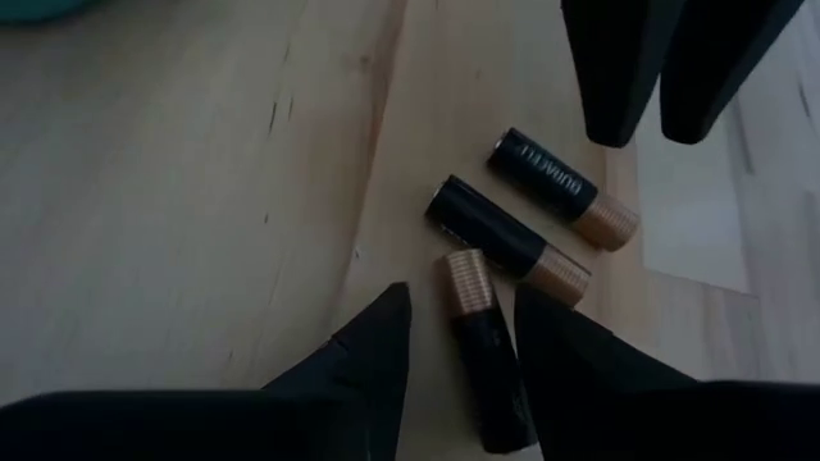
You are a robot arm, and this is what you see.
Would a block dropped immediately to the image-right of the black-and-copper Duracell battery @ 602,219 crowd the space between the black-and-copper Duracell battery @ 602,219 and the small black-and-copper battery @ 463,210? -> No.
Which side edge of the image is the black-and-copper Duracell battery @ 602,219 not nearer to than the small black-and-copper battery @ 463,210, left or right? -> Left.
